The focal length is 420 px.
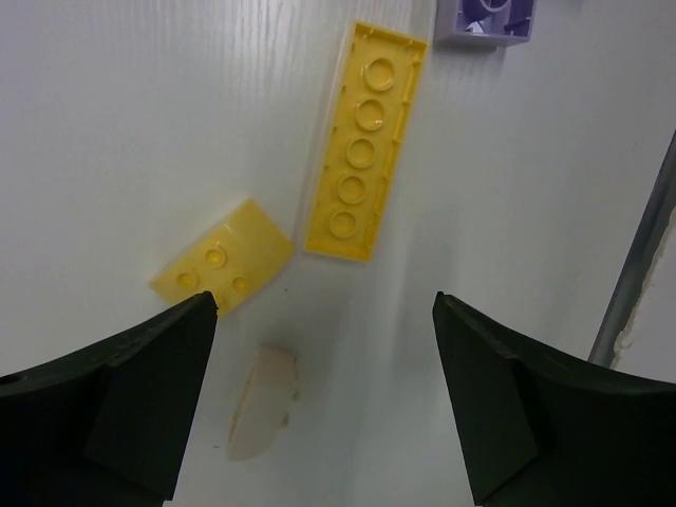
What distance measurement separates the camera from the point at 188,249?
0.628 ft

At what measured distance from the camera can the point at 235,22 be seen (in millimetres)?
163

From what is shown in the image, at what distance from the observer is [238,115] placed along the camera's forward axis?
6.88 inches

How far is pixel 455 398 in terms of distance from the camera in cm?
12.6

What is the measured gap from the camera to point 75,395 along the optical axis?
7.2 centimetres

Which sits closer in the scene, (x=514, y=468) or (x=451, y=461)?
(x=514, y=468)

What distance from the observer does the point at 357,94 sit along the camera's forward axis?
0.168m

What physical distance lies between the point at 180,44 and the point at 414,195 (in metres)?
0.118

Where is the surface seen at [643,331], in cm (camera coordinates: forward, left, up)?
(22.8, -16.8, -4.3)

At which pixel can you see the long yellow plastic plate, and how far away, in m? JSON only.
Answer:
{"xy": [364, 143], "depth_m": 0.174}

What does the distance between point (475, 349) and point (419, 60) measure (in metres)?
0.118

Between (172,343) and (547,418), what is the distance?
0.092m

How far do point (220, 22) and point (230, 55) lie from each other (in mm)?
12

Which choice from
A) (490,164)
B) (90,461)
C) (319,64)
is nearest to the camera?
(90,461)

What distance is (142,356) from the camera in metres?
0.096

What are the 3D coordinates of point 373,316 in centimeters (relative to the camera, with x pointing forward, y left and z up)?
(21.4, -1.6, -3.2)

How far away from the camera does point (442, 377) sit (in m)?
0.232

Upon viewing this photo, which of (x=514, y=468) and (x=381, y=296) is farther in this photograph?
(x=381, y=296)
